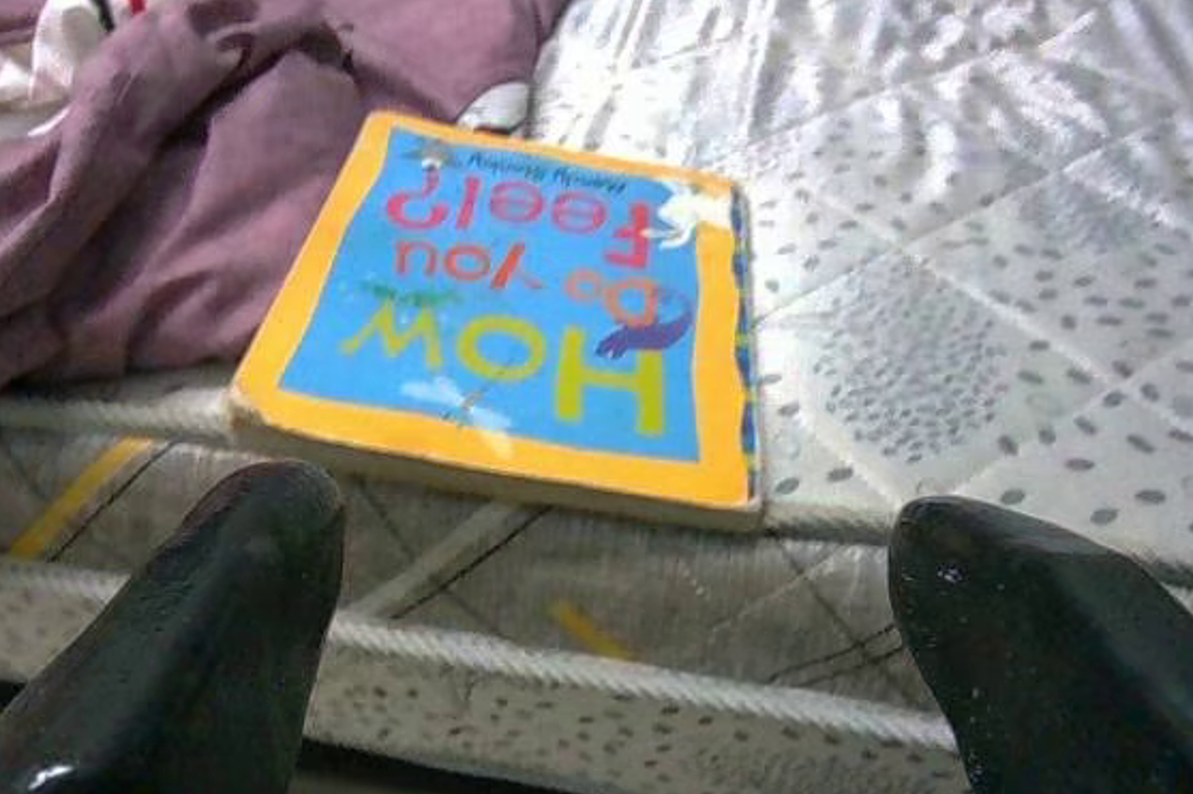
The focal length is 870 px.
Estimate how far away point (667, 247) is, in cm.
34.7
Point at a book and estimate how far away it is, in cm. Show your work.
Position in the image: (517, 313)
Opposite edges: (289, 272), (753, 358)
Size in pixels = sqrt((753 - 289)^2 + (358 - 272)^2) = 472 px
True size ≈ 16.6 cm
Distance from the camera = focal length * true size / size in pixels = 870 * 16.6 / 472 = 30.6 cm
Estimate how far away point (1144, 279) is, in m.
0.34
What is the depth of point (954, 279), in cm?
34.3
